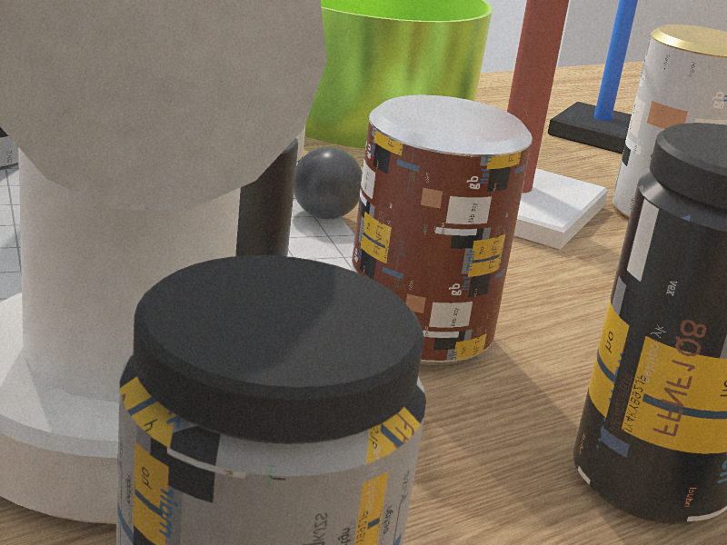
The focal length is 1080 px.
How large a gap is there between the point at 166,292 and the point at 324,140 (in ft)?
1.723

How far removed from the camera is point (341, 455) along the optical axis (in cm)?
24.3

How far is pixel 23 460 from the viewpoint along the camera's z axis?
366 mm

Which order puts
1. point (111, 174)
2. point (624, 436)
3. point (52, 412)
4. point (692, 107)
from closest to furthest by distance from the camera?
point (111, 174)
point (52, 412)
point (624, 436)
point (692, 107)

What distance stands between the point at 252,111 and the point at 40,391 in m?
0.133

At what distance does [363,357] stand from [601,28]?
7.299 ft

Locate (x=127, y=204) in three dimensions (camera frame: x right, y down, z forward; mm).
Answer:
(-73, -21, 334)

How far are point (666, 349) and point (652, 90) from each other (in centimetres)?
32.7

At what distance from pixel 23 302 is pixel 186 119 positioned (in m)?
0.114

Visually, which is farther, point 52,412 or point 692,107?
point 692,107

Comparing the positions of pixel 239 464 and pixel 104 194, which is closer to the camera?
pixel 239 464

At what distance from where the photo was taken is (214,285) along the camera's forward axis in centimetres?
27.3

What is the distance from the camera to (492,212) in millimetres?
472

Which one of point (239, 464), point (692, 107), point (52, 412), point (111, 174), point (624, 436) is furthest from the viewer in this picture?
point (692, 107)

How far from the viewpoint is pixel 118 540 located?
27.7 cm

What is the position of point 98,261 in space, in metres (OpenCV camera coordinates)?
(-0.089, -0.004, 0.361)

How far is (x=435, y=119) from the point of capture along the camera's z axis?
0.480 m

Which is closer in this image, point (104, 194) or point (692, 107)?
point (104, 194)

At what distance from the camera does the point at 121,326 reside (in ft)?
1.216

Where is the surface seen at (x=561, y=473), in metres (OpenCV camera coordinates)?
(0.081, 0.082, 0.442)

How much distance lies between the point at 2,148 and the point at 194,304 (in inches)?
16.94

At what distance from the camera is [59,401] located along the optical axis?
0.380 metres

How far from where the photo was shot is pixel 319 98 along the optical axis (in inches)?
30.36
